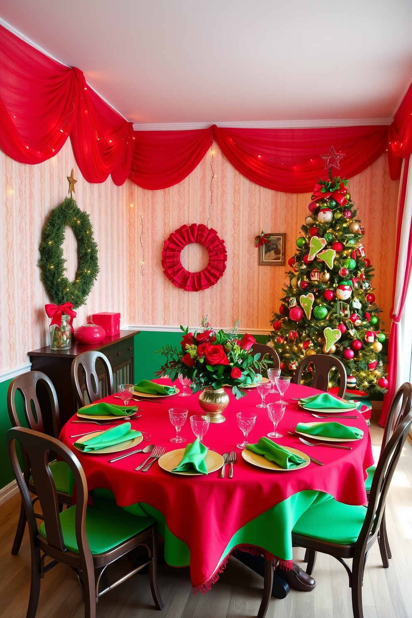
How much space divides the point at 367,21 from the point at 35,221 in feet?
8.63

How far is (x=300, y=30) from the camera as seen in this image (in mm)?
3078

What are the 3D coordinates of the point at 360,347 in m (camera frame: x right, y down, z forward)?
(1.39, 0.35, 4.22)

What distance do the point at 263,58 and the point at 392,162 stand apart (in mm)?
1843

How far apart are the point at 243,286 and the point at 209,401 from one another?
2985mm

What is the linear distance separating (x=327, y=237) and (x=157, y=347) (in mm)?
2273

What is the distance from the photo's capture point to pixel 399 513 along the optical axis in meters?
3.03

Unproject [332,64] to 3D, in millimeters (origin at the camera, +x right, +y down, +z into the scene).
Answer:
(964, -1873, 3576)

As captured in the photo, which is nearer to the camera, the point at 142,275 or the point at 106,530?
the point at 106,530

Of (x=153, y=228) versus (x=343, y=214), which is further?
(x=153, y=228)

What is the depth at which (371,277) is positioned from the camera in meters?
4.60

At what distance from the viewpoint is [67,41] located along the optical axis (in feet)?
10.8

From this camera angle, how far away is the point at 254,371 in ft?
8.14

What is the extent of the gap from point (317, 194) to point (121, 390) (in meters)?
2.90

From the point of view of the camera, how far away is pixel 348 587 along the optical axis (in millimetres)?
2295

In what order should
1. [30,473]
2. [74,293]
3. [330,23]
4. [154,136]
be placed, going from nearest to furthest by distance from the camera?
[30,473] → [330,23] → [74,293] → [154,136]

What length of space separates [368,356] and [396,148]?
6.30ft

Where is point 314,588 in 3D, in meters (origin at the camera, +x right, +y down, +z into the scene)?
(0.53, 1.36, 2.28)

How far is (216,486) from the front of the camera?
1.70 metres

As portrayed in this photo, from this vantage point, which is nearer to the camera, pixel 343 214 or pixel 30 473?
pixel 30 473

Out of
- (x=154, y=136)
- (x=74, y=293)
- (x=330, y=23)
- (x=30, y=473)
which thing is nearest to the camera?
(x=30, y=473)

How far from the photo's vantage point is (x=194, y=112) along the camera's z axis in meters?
4.73

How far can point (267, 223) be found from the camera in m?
5.10
